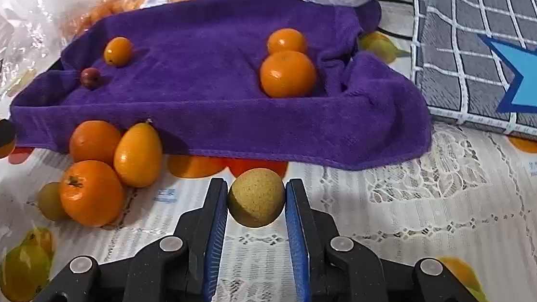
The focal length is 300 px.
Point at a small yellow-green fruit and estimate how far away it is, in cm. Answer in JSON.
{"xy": [256, 193], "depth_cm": 11.0}
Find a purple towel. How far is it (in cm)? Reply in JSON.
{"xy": [190, 78], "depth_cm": 26.6}
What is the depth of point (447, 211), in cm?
13.1
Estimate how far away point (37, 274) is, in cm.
13.1
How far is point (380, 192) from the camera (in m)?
0.152
